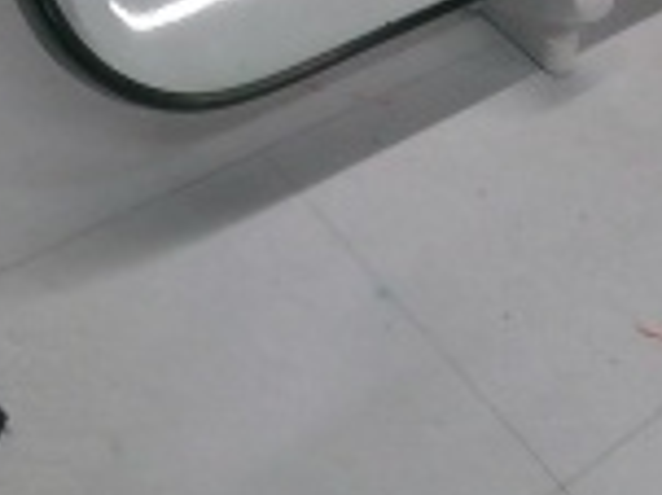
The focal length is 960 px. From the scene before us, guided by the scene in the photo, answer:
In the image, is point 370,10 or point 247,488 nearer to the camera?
point 247,488

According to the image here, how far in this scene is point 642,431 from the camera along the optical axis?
0.177 meters

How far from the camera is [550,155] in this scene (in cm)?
21.7

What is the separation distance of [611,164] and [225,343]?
3.92 inches

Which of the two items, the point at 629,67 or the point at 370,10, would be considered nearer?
the point at 370,10

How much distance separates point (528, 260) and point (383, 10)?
58 millimetres

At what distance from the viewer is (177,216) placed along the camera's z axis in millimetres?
191

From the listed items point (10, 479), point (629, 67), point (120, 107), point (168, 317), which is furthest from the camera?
point (629, 67)

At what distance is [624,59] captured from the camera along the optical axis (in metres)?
0.241

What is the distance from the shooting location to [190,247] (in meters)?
0.187

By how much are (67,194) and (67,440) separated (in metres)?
0.054

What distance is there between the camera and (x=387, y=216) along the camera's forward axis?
0.654ft

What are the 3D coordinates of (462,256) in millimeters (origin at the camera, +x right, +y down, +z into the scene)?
(27, 2, 196)

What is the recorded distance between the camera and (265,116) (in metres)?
0.211

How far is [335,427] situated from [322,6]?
7.9 centimetres

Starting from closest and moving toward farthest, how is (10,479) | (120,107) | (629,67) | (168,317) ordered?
1. (10,479)
2. (168,317)
3. (120,107)
4. (629,67)

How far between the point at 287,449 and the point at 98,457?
0.032 m

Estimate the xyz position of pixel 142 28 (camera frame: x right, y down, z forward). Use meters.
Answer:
(-0.032, -0.037, 0.165)

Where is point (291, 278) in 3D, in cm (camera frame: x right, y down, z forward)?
(-0.8, 0.6, 18.6)

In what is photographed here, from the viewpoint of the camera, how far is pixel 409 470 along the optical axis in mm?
164

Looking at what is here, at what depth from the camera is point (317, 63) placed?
18.6 cm

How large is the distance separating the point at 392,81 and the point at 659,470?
10.5cm

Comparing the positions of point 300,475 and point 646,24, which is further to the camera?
point 646,24
